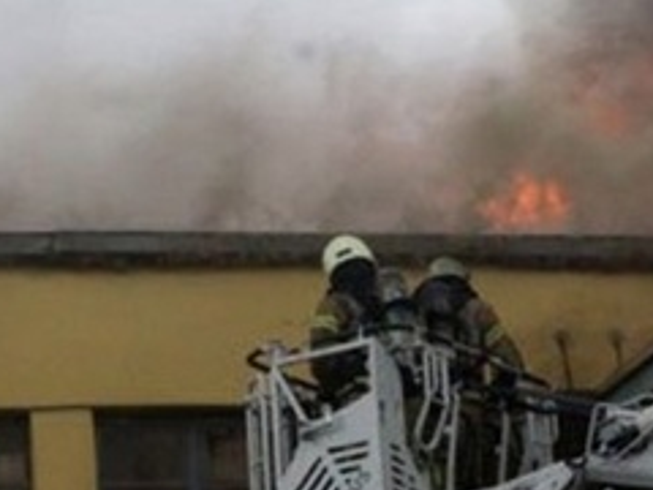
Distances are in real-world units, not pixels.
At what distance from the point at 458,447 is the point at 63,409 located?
411 cm

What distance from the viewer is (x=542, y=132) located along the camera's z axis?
21907 millimetres

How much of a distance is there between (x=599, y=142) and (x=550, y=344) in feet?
9.16

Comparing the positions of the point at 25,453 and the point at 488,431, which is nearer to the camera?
the point at 488,431

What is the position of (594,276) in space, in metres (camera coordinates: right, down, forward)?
(1.78, 0.21, 19.46)

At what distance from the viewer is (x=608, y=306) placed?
19388 mm

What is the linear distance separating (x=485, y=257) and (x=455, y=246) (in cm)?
24

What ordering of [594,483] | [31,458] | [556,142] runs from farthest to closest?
1. [556,142]
2. [31,458]
3. [594,483]

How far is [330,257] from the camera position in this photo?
16.3 meters

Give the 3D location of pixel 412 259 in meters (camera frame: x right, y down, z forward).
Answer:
(0.56, 0.10, 19.18)

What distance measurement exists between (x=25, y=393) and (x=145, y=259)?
1.17 meters

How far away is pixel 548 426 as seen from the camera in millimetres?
15373

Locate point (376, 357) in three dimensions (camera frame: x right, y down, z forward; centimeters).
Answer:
(25, 57, 1478)

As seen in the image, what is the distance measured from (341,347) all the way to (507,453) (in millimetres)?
1093

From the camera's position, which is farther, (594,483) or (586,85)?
(586,85)

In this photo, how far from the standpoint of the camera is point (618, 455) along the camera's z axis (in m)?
15.0

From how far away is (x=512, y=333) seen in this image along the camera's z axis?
19.2m

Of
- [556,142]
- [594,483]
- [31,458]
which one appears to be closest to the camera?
[594,483]

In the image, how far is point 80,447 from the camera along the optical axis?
18.5 m

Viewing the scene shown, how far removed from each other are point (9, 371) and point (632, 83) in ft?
19.2

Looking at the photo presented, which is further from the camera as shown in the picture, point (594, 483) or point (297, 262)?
point (297, 262)

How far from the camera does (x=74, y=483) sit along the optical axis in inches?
724

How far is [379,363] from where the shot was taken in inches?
582
